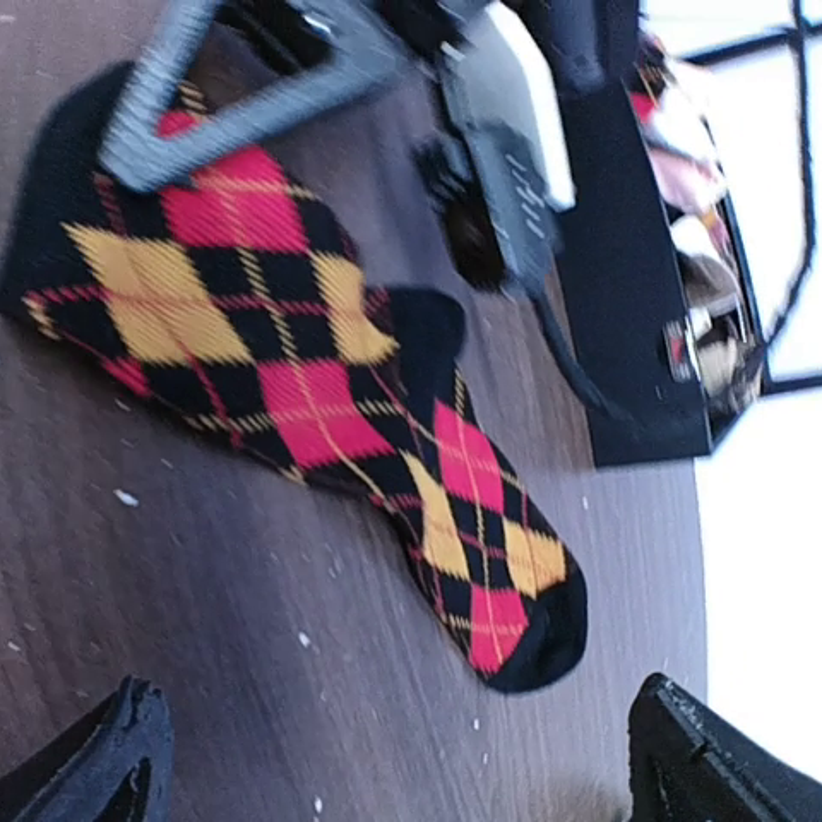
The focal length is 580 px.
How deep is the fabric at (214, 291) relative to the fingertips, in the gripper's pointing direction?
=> 0.085 m
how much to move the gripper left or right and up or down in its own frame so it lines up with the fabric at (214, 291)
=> 0.048 m to the left, 0.056 m up
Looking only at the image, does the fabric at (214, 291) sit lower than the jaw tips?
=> no
